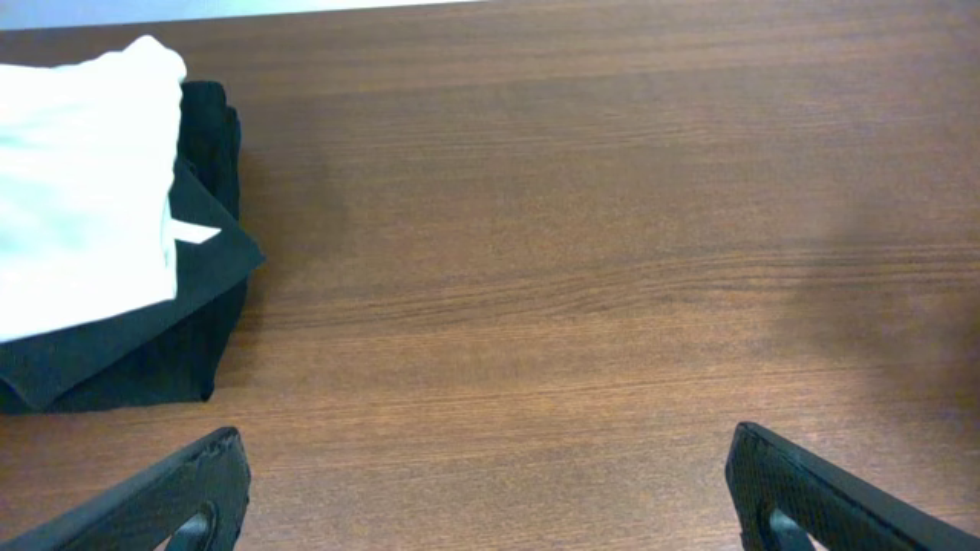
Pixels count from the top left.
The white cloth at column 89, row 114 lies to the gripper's left.
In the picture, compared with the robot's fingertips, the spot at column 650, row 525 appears lower.
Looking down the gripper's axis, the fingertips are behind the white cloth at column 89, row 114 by 28.1 cm.
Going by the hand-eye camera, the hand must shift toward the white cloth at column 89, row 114 up.
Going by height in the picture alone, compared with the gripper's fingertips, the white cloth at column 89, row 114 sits higher.
